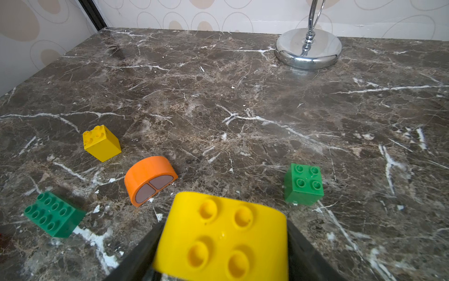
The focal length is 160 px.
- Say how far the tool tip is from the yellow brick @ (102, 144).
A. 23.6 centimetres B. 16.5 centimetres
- A.
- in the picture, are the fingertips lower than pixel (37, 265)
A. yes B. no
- B.
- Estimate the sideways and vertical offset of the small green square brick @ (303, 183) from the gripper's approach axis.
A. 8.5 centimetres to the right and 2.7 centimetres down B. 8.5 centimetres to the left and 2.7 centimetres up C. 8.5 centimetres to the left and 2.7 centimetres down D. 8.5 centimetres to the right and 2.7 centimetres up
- A.
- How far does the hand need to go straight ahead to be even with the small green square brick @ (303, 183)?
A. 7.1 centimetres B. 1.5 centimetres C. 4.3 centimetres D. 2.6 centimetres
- A.
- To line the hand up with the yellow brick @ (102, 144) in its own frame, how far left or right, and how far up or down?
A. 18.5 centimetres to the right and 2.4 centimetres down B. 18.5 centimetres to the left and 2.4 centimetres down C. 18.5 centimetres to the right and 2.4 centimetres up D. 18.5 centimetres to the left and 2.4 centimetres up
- B.
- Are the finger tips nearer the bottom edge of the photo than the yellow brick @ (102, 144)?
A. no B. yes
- B.
